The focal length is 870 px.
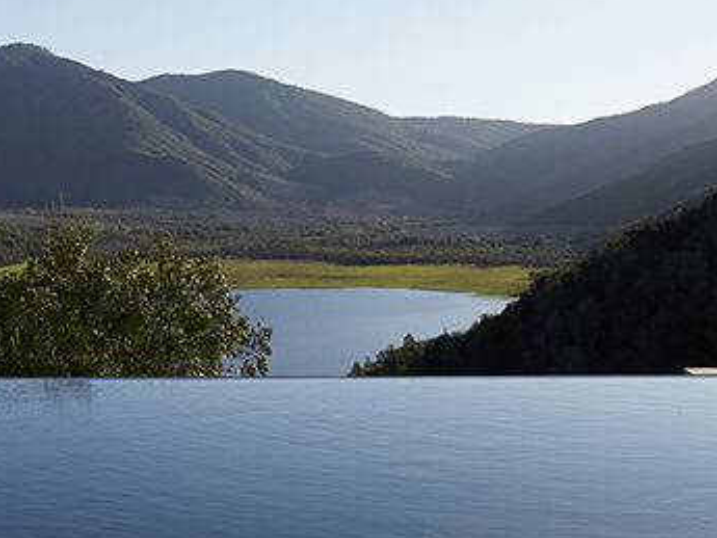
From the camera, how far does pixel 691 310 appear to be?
1778cm

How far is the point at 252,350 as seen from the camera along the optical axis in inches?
537

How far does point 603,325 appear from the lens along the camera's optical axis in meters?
18.8

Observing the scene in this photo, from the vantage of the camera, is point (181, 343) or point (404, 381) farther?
point (181, 343)

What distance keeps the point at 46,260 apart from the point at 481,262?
2042 inches

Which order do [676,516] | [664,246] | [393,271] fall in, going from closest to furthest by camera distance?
[676,516] < [664,246] < [393,271]

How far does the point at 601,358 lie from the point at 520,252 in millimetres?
47922

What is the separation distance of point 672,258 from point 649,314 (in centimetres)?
213

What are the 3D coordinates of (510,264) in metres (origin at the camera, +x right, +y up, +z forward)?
(10.53, 0.30, 60.26)

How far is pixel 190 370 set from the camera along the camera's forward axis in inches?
478

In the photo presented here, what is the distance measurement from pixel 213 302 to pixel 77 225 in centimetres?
217

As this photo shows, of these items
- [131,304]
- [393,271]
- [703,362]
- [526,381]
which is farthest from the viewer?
[393,271]

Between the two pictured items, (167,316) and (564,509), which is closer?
(564,509)

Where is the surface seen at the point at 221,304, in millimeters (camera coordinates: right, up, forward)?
(-2000, -510, 12830)

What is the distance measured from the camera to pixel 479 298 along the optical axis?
157 ft

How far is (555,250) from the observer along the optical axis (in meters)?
61.4

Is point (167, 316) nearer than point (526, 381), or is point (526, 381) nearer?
point (526, 381)

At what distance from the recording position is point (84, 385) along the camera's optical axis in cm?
683

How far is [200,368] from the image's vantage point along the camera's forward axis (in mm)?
12261

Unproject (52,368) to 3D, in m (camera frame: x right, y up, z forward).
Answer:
(-3.91, -1.27, 11.35)

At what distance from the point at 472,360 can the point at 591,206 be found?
54914 mm

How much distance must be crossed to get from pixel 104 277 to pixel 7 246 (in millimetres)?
47193

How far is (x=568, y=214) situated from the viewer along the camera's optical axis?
244ft
